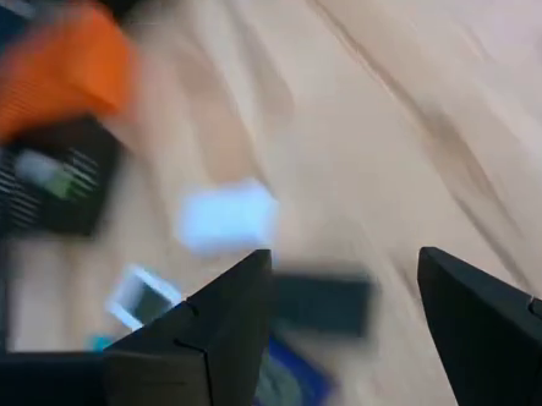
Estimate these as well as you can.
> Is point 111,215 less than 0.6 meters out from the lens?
Yes.
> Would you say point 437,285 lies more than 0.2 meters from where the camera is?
No.
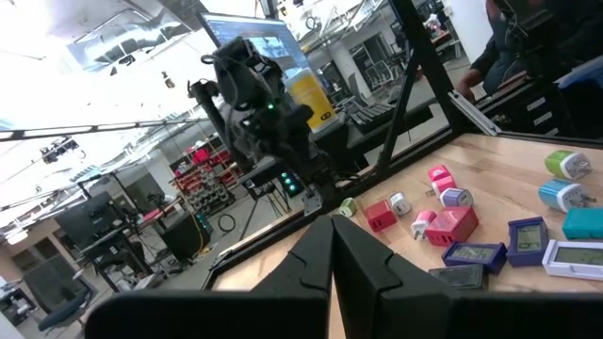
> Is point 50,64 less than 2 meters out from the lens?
No.
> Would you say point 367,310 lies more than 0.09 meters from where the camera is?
No.
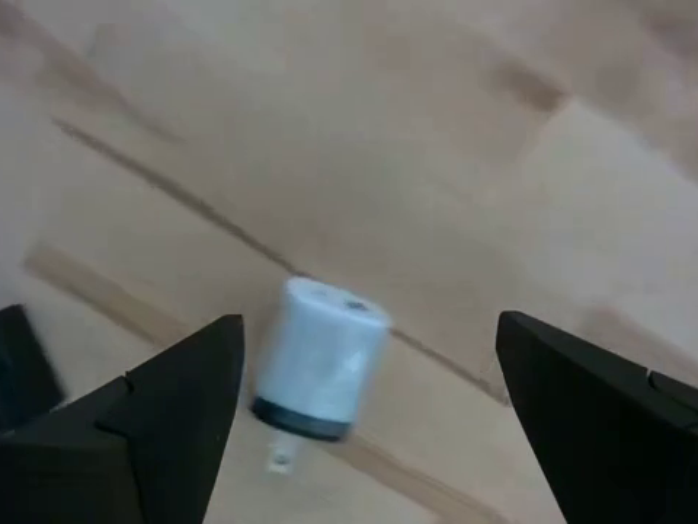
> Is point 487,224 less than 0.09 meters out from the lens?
No.
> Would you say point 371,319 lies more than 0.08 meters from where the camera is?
Yes.
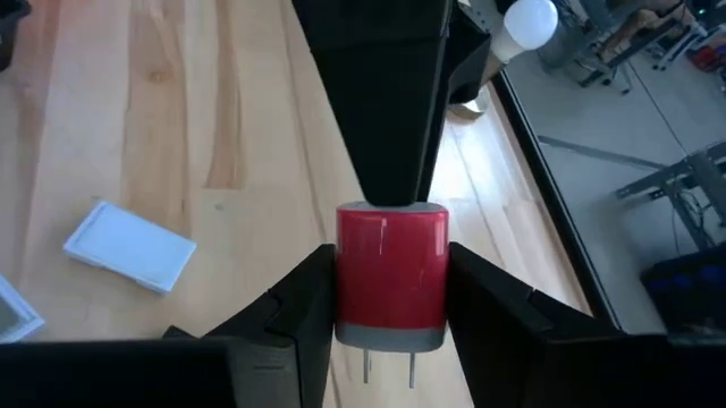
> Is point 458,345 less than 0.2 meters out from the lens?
Yes.
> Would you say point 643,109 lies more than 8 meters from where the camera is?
No.
